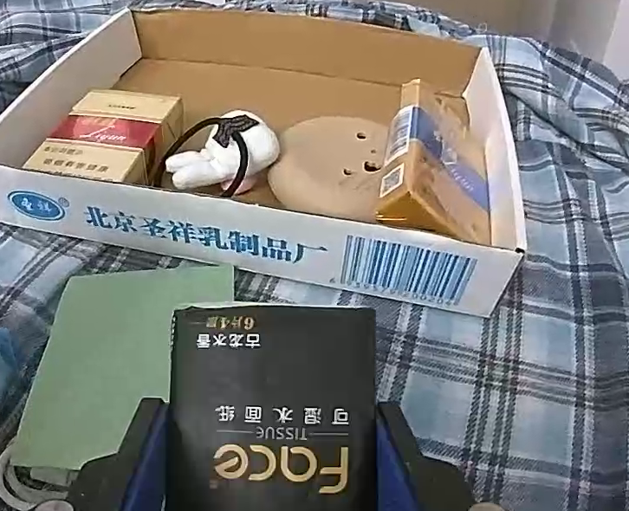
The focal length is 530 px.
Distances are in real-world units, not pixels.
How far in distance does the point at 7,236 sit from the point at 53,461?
141 millimetres

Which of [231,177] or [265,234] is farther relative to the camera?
[231,177]

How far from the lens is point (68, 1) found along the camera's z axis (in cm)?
41.6

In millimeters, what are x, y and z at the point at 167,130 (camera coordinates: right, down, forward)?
(-75, -65, 262)

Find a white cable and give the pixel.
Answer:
[18, 478]

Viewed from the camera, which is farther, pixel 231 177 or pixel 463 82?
pixel 463 82

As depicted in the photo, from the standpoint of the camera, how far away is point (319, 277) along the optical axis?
0.699ft

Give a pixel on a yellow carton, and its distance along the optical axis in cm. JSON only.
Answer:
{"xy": [426, 171], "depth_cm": 20.3}

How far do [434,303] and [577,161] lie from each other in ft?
0.497

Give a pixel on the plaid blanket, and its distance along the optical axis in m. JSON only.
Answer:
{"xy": [612, 356], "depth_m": 0.198}

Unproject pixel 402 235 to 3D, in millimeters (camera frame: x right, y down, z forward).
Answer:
(31, -7, 187)

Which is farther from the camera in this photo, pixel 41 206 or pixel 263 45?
pixel 263 45

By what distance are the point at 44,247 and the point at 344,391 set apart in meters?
0.174

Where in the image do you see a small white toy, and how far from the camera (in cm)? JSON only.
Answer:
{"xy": [227, 157], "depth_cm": 23.7}

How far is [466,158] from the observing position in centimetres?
24.4

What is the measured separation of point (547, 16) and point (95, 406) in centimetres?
173.6

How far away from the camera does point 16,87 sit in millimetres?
313

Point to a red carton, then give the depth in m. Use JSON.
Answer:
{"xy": [105, 131], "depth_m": 0.245}

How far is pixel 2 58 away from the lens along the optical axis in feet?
1.082

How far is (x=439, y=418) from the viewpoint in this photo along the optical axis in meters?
0.181

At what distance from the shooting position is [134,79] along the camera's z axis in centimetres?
32.8

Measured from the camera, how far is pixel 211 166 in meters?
0.238

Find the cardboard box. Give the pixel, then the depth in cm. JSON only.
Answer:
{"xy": [249, 239], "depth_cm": 20.3}
